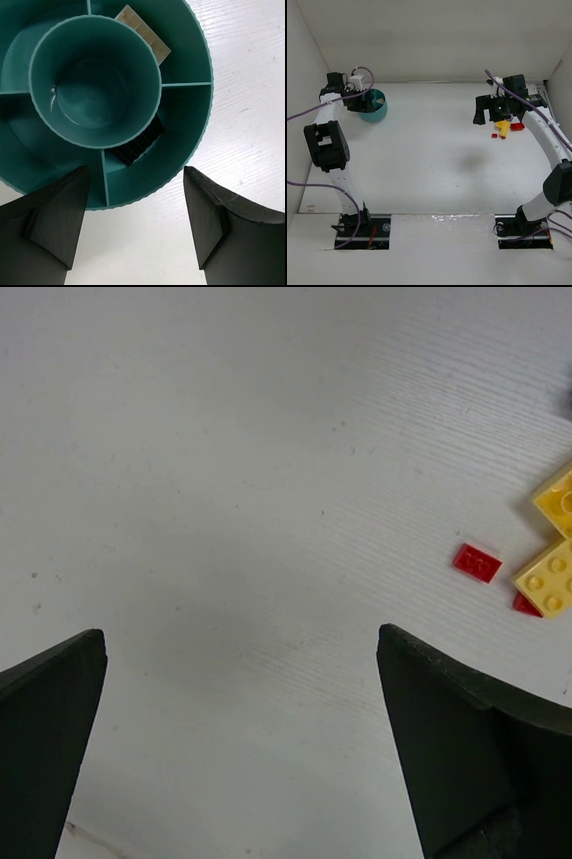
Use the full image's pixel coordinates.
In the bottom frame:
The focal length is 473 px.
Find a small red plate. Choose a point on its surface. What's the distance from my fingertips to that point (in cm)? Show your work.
Where the fingertips would meet: pixel (240, 637), depth: about 14.9 cm
Small red plate: pixel (478, 562), depth: about 29.2 cm
Ahead = object depth - fingertip depth = 29.2 - 14.9 = 14.3 cm
Right of the fingertips: about 14.3 cm
Down from the fingertips: about -2.8 cm
Distance = sqrt(ahead^2 + right^2 + down^2) = sqrt(14.3^2 + 14.3^2 + (-2.8)^2) = 20.4 cm
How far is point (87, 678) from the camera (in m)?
0.13
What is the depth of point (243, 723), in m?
0.36
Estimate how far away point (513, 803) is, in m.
0.07
